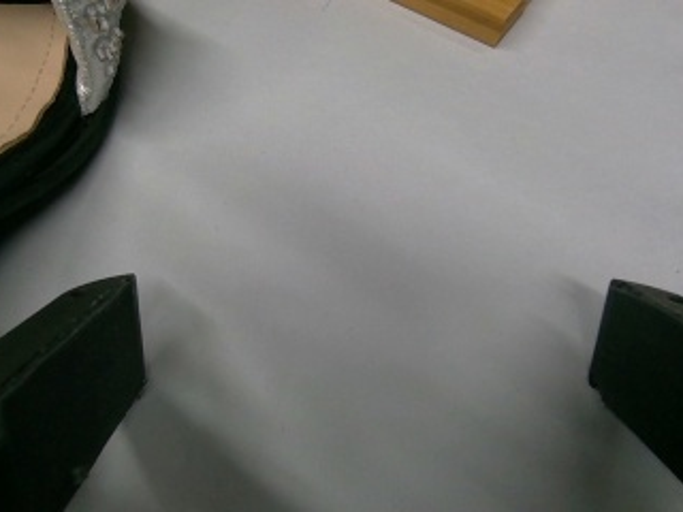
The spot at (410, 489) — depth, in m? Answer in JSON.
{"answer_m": 0.093}
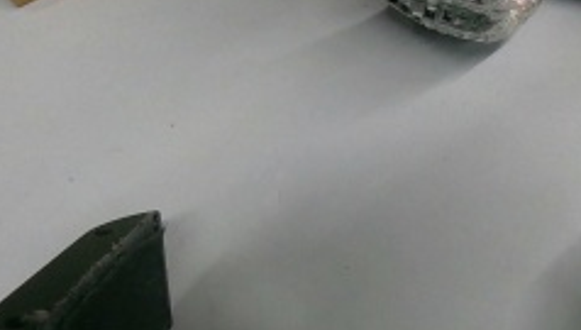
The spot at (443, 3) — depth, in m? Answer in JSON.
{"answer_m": 0.119}
